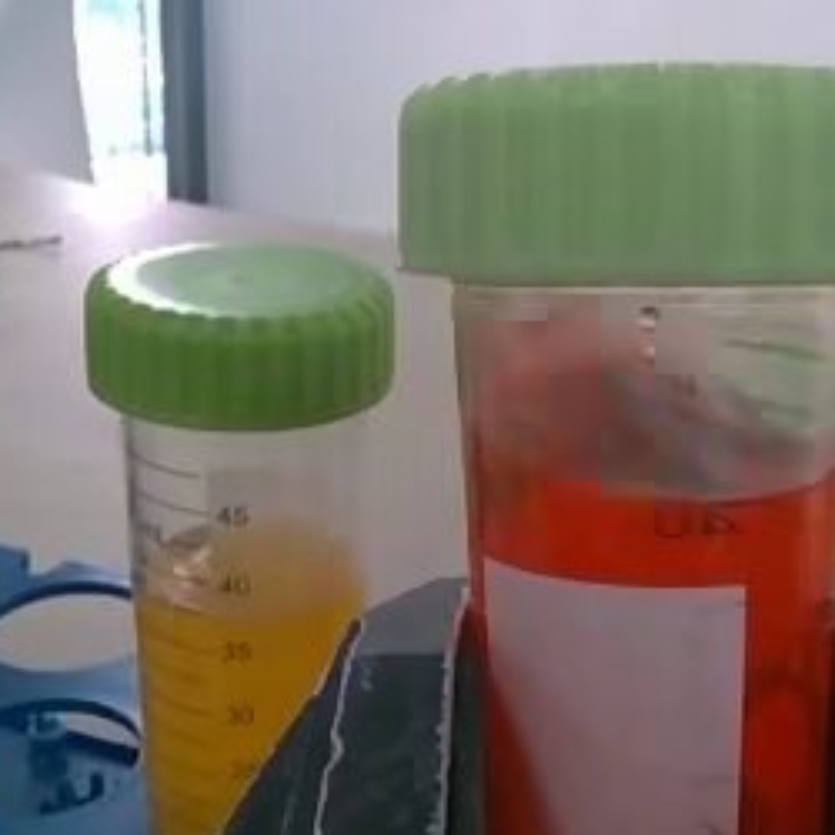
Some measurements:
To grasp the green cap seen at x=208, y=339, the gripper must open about 3.3 centimetres.
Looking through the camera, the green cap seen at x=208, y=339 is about 14.1 centimetres away.
